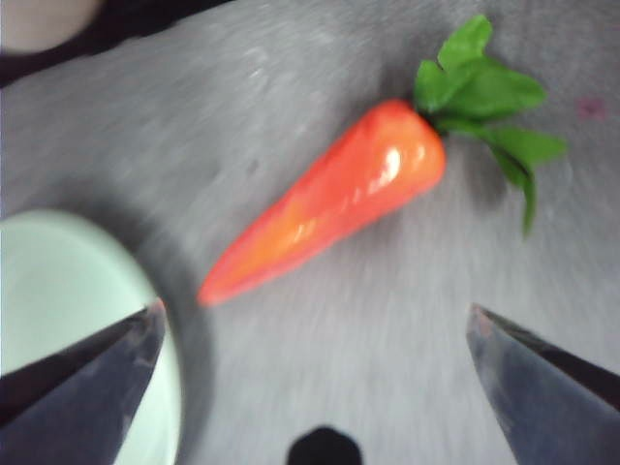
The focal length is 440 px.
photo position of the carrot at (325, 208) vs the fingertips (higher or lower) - higher
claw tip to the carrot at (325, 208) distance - 6.9 cm
